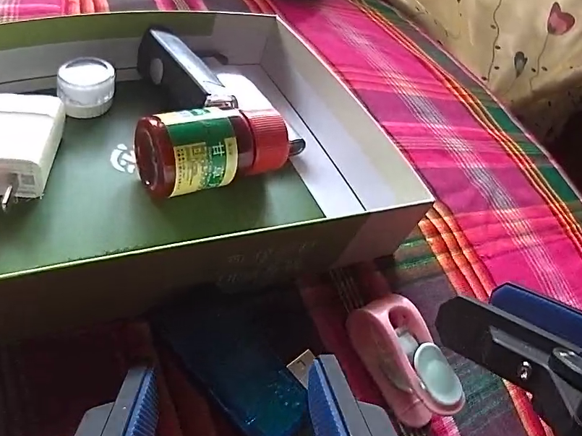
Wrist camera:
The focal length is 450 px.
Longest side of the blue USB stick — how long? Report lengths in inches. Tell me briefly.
Around 2.0 inches long.

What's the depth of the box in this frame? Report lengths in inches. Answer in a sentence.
Its depth is about 4.8 inches.

